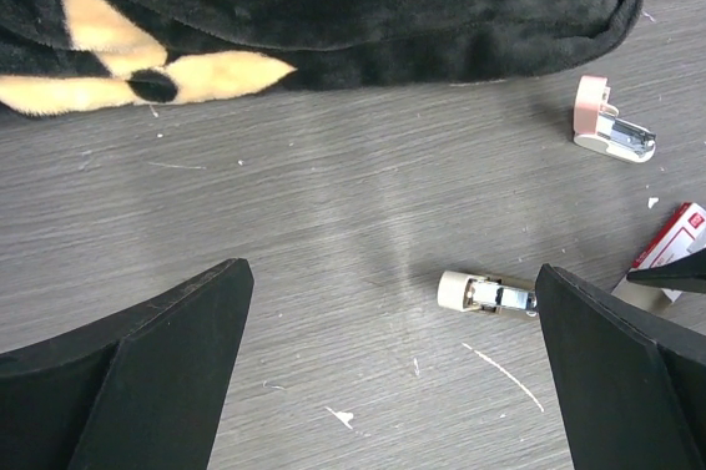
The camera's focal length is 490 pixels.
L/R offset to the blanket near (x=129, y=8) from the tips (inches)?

Just about 5.1 in to the left.

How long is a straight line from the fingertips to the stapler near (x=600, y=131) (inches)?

My estimate: 10.2 in.

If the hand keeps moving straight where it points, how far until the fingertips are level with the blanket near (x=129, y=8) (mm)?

The blanket near (x=129, y=8) is 144 mm ahead.

